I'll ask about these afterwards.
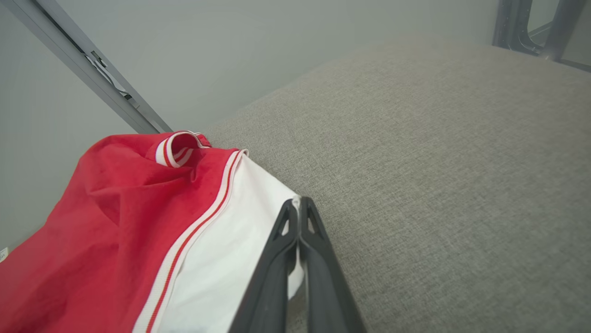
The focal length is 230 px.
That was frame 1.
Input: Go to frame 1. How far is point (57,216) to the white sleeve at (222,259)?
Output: 9.3 inches
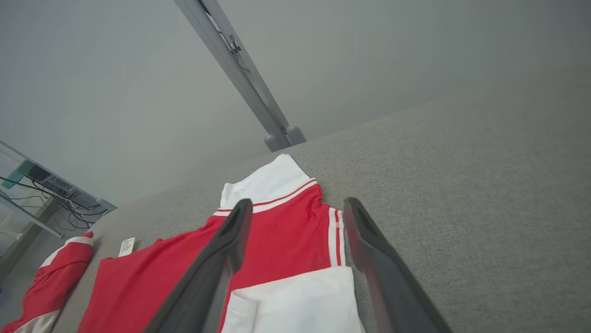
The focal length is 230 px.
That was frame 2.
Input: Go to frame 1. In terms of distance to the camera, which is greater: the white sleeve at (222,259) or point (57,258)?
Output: point (57,258)
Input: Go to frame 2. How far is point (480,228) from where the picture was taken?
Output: 7.2 inches
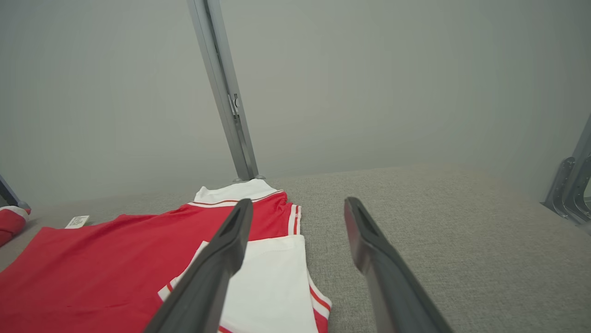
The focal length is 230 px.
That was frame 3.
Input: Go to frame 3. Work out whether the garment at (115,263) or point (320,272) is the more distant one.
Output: the garment at (115,263)
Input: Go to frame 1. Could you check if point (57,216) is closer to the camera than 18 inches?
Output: yes
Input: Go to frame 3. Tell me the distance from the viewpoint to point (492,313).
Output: 6.9 inches
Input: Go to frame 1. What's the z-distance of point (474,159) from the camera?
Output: 5.5 inches
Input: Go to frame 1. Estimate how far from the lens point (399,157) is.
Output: 6.4 inches
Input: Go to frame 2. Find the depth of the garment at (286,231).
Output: 9.9 inches
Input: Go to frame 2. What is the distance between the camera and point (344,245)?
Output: 8.4 inches
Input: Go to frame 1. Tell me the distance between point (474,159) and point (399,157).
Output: 1.8 inches
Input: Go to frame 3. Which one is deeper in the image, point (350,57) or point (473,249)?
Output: point (350,57)
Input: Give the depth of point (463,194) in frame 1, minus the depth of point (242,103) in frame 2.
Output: -18.5 inches
